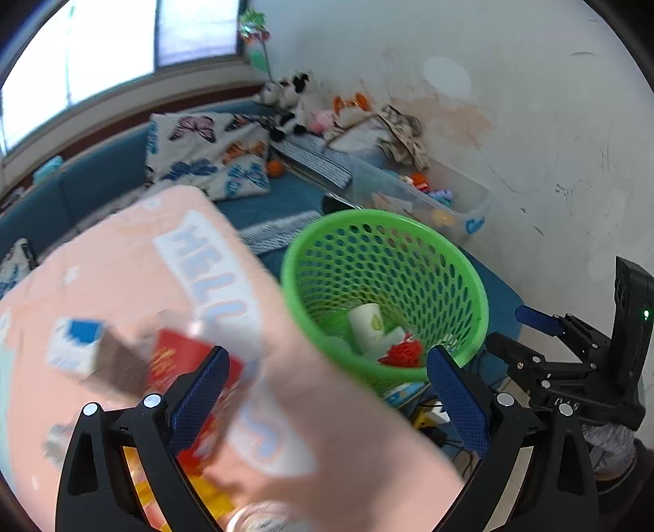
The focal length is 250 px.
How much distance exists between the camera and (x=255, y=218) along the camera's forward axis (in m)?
0.886

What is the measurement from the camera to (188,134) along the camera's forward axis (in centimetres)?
82.1

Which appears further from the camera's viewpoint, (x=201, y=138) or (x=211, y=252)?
(x=201, y=138)

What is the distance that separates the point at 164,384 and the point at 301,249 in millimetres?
227

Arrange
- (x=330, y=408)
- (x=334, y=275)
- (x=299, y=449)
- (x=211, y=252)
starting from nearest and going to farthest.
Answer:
(x=299, y=449), (x=330, y=408), (x=211, y=252), (x=334, y=275)

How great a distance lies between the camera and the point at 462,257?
1.108 ft

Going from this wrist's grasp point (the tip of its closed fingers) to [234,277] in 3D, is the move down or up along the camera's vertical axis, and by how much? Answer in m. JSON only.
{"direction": "up", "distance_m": 0.036}

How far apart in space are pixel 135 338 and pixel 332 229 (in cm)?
30.1

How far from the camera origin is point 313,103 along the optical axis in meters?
0.973

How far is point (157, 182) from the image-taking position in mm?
832

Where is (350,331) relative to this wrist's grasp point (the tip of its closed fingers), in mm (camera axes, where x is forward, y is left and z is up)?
(362, -48, -70)

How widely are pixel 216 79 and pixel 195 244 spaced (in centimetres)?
175.5

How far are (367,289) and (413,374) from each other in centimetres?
28.4

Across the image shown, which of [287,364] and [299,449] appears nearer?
[299,449]

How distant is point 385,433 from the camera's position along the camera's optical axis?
187 mm

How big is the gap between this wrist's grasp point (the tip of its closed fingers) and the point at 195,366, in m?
0.091

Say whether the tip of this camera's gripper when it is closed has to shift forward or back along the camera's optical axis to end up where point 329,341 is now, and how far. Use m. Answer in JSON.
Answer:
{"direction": "forward", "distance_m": 0.101}

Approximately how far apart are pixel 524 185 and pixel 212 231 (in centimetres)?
85.9

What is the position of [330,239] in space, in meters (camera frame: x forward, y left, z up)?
(0.376, -0.008, 0.058)

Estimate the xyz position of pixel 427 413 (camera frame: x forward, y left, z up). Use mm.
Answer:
(430, -207, -273)

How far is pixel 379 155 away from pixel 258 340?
798 mm

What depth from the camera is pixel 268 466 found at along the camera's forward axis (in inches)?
6.32

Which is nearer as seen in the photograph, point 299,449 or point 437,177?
point 299,449

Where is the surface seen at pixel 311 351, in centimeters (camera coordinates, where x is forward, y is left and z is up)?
(23.7, 1.4, -7.0)

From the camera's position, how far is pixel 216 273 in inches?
11.56

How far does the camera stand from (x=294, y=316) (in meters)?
0.249

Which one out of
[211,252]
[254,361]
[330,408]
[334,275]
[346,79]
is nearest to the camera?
[330,408]
